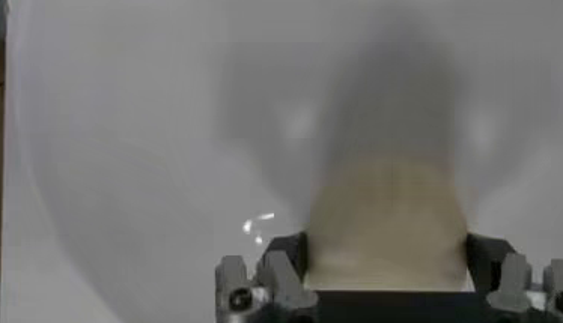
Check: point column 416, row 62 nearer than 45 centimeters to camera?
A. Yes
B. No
A. Yes
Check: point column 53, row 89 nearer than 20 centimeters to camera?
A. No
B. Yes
A. No
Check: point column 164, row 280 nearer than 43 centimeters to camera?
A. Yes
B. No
A. Yes
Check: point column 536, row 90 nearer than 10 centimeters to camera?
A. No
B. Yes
A. No
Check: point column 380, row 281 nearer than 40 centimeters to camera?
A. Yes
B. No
A. Yes
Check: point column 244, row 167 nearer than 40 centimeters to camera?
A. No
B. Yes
B. Yes
